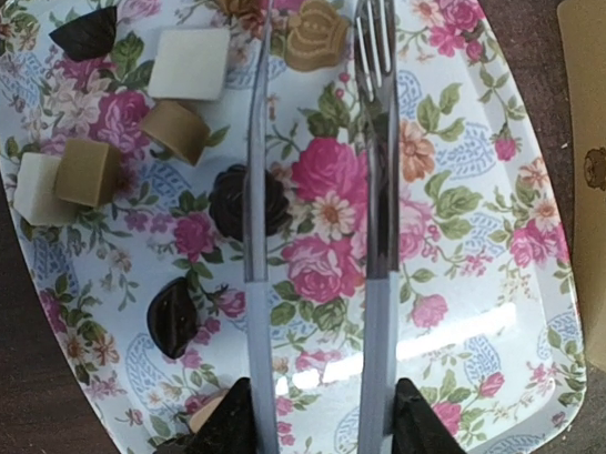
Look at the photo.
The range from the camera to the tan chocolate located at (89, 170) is one hundred eighteen millimetres.
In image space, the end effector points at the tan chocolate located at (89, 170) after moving up.
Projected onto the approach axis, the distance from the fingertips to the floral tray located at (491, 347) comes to forty-five millimetres.
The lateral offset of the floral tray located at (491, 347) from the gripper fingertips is seventy-five millimetres to the right.
